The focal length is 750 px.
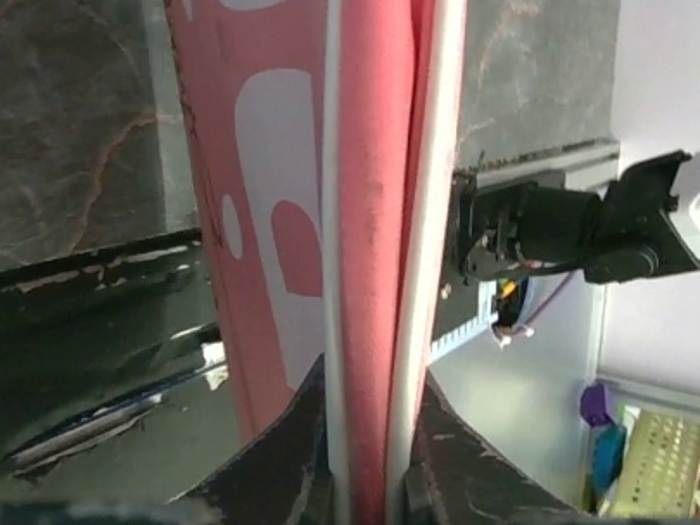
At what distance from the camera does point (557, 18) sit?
636 millimetres

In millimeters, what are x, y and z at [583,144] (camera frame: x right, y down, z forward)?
(240, -122, 759)

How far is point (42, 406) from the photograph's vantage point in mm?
277

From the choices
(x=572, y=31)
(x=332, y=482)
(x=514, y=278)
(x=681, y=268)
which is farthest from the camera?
(x=572, y=31)

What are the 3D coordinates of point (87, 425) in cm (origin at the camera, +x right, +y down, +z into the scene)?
(-10.2, 6.4, 29.5)

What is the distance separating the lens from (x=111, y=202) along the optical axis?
29.0cm

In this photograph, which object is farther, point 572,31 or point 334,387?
point 572,31

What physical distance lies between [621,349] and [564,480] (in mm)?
171

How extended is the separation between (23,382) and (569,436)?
71.9 cm

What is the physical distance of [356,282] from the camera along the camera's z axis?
88 mm

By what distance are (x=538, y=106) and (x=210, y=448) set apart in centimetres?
42.3

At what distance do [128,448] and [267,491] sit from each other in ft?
0.83

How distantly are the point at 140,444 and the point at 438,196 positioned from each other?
10.28 inches

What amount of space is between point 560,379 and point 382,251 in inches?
29.62

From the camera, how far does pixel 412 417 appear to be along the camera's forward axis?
94mm

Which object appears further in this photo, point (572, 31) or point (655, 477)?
point (655, 477)

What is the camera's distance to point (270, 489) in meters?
0.08

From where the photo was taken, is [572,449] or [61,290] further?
[572,449]

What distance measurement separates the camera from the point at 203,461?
351 millimetres

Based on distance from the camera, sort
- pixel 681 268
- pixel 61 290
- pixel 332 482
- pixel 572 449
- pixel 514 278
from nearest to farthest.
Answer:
pixel 332 482
pixel 61 290
pixel 681 268
pixel 514 278
pixel 572 449

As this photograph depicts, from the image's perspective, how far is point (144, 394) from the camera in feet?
1.04

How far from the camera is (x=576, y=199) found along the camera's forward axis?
0.57 m

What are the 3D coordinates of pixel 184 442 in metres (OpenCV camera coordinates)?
(-0.075, 0.082, 0.339)
